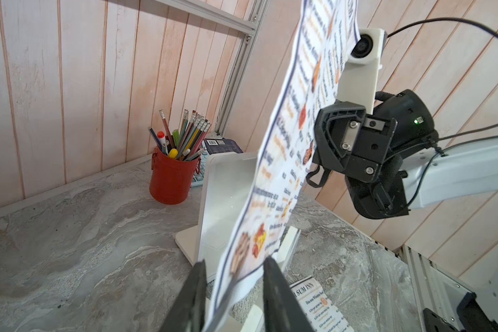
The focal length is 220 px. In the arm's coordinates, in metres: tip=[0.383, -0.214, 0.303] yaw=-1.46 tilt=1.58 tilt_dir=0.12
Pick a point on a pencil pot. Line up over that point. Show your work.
Pencil pot: at (170, 175)
Where the gripper would land: (235, 267)
Gap right in the image ~ -0.077 m
Gap up in the image ~ 0.320 m
Image right, in the arm's axes = (cos(yaw), sin(yaw)) = (cos(-1.46), sin(-1.46)) = (0.111, -0.994)
Image up, in the arm's axes = (-sin(yaw), cos(yaw)) = (0.994, 0.111)
Move = gap right * image right + gap up * image up = -0.077 * (0.111, -0.994) + 0.320 * (0.994, 0.111) = (0.310, 0.112) m
Goal = tip + move = (0.383, -0.214) + (0.310, 0.112) = (0.693, -0.102) m
Length of the move = sqrt(0.310**2 + 0.112**2) = 0.330 m
Lined up already (within 0.02 m)? 0.330 >= 0.02, so no
